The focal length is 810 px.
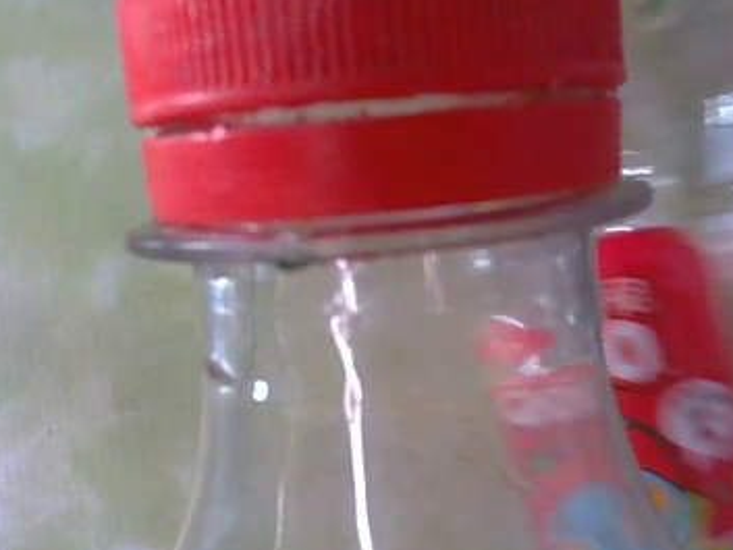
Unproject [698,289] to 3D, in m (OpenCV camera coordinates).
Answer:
(0.080, 0.003, 0.189)

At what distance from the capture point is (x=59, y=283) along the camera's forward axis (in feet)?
0.771

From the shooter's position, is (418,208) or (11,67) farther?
(11,67)

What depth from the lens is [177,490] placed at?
0.750 ft

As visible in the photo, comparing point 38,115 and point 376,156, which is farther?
point 38,115

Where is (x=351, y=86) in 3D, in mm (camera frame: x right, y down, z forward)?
(-1, -14, 61)

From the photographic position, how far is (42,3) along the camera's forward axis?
24.5 centimetres

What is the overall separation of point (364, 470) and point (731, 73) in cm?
22.9

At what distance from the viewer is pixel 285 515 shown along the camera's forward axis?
0.229 feet

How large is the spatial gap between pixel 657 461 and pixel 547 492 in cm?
12.4

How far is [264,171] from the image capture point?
64 mm

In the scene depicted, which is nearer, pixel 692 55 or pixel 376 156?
pixel 376 156

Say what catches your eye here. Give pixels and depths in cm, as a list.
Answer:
- bottle label (686,411): 18.0 cm

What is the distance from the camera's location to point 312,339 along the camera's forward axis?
0.069 meters

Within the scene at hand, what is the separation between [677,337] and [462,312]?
133 mm

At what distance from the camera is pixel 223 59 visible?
62mm

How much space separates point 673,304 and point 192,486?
139mm

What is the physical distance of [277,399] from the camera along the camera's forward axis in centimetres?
7.1
